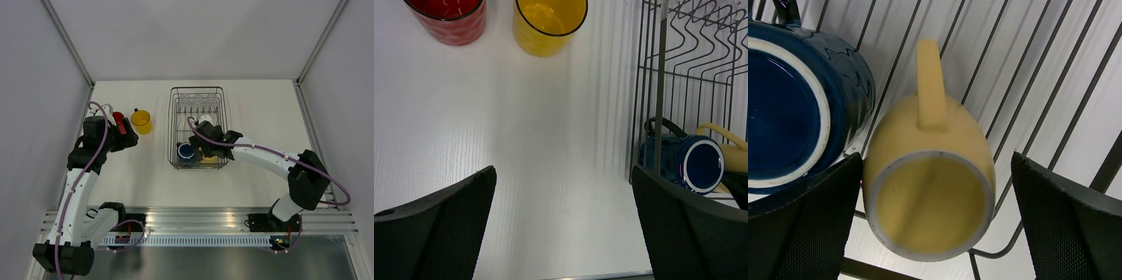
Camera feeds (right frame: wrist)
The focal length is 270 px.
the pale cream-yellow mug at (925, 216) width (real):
2.3 inches.
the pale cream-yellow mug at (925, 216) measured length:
4.7 inches.
